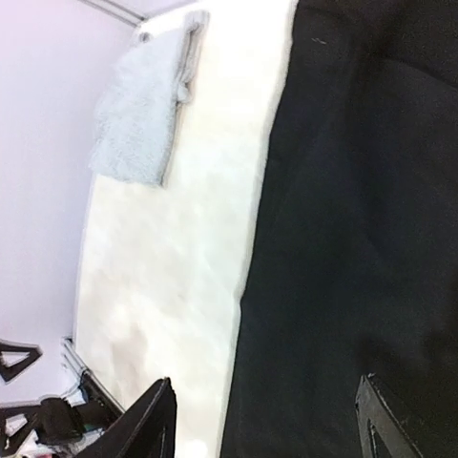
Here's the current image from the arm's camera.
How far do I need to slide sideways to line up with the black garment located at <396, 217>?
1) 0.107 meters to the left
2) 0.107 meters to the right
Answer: 2
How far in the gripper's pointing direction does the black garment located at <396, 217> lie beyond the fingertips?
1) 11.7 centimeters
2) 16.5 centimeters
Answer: 2
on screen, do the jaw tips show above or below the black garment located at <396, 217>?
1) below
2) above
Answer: 1
